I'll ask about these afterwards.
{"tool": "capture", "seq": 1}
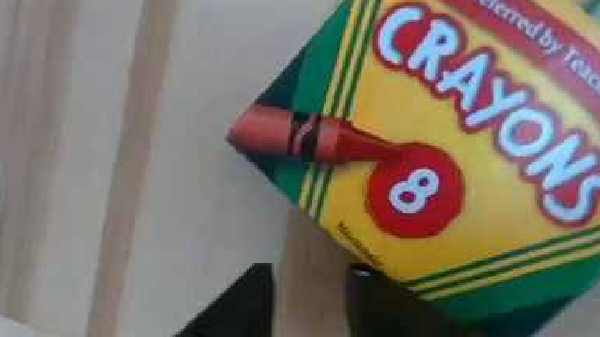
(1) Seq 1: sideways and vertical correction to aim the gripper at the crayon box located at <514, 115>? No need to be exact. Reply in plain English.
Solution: Adjust 3 cm to the right and 4 cm up.
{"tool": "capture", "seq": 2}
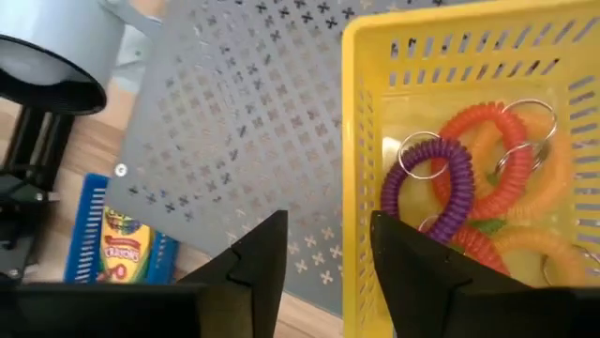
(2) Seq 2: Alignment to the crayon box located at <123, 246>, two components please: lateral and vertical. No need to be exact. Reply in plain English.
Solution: Needs 22 cm to the left and 15 cm down to point at the crayon box located at <123, 246>.
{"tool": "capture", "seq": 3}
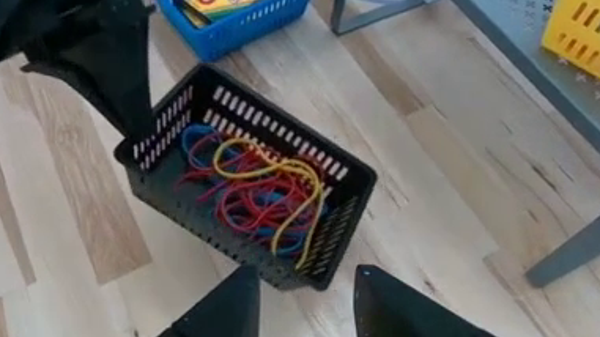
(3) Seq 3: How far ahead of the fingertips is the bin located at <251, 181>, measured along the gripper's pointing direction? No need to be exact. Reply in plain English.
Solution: It's 28 cm.
